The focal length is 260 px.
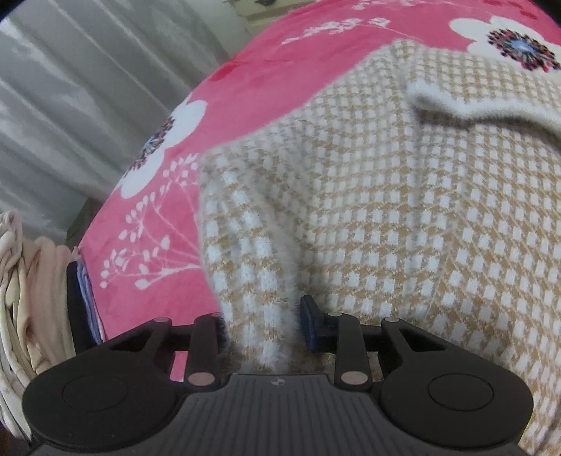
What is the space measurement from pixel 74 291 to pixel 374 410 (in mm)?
368

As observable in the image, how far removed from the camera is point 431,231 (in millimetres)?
139

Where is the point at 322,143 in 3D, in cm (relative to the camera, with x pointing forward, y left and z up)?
(19.3, -3.4, 7.5)

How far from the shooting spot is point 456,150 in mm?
147

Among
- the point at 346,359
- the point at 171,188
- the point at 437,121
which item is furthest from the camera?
the point at 171,188

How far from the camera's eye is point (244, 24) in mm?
955

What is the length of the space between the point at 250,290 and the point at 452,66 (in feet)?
0.79

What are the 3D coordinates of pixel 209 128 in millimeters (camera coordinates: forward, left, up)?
(312, 91, 145)

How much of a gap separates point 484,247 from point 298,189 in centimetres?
12.3

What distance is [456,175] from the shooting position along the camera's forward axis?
14.2 cm

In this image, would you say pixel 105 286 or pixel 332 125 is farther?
pixel 105 286

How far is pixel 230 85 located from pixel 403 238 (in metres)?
0.34

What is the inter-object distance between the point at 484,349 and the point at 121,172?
54.01 inches

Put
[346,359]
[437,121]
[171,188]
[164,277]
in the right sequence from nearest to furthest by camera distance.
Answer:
1. [346,359]
2. [437,121]
3. [164,277]
4. [171,188]

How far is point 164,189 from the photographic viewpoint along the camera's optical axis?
29.6 centimetres

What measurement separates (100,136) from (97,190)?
0.916 feet

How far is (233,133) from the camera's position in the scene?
28.2cm

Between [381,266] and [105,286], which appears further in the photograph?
[105,286]

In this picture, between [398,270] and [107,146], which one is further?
[107,146]

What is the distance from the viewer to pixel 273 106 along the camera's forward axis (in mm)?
273

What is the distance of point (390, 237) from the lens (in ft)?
0.48

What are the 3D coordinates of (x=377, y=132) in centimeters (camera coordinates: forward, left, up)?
(17.6, -7.4, 8.1)

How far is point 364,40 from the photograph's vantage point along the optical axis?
26.7 centimetres
